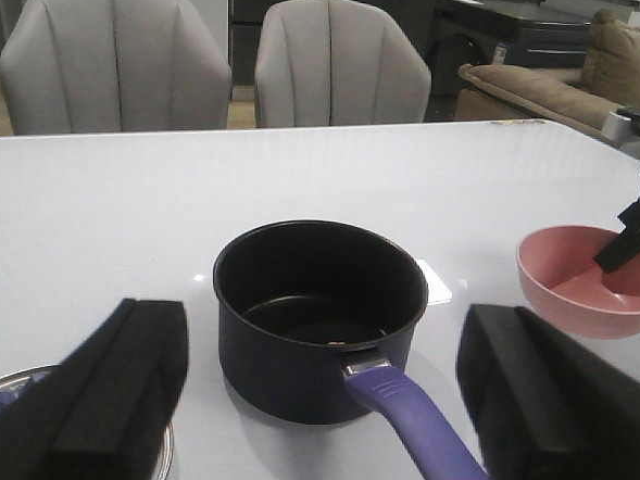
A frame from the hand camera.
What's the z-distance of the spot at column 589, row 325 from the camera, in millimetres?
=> 449 millimetres
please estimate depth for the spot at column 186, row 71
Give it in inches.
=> 48.1 inches
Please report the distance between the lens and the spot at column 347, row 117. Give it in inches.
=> 55.8 inches
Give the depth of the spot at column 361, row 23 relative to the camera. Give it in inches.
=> 53.2 inches
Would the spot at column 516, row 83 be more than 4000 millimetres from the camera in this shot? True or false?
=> false
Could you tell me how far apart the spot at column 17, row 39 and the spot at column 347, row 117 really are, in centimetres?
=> 77.0 centimetres
